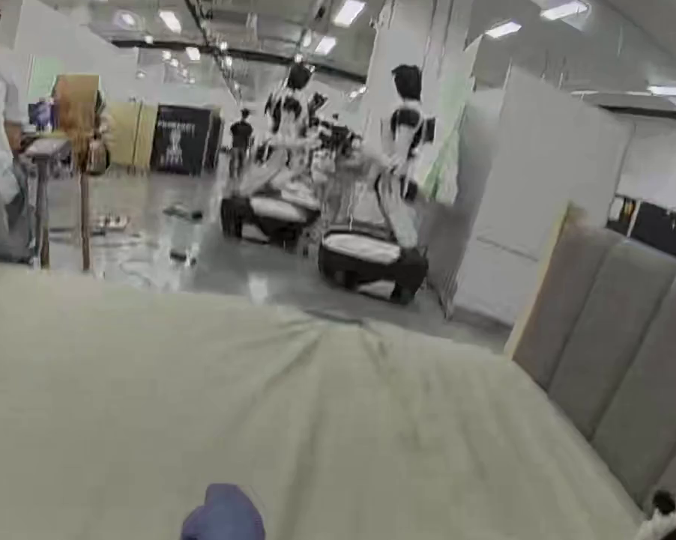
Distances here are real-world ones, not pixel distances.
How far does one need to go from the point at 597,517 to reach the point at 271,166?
3.341 metres

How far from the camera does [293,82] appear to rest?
3349mm

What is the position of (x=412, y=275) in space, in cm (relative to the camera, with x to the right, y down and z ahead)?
(47.2, 2.6, 272.5)

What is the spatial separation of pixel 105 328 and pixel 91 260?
196.5cm

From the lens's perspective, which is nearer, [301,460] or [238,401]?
[301,460]

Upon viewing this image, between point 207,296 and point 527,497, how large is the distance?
63.5cm

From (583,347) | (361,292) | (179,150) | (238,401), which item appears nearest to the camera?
(238,401)

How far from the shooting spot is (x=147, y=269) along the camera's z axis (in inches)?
89.35

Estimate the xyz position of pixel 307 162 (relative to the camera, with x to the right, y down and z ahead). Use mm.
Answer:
(-227, -907, 3582)

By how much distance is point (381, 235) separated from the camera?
291.2cm

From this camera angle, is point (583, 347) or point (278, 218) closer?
point (583, 347)

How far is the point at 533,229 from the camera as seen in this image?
109.81 inches

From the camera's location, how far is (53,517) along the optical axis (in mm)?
239

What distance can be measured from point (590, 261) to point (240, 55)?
292.04 inches

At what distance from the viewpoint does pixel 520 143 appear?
2663 mm

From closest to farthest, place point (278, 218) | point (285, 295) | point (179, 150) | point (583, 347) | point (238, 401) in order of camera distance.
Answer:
point (238, 401), point (583, 347), point (285, 295), point (278, 218), point (179, 150)

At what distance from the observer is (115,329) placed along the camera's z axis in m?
0.569

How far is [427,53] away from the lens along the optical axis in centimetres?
522.3

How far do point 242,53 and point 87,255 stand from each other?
6.021m

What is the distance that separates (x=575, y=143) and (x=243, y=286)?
7.869 ft

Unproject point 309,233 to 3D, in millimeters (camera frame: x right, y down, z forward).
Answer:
(-234, -311, 3625)

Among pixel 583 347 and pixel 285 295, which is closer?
pixel 583 347

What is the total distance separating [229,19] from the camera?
6828 mm
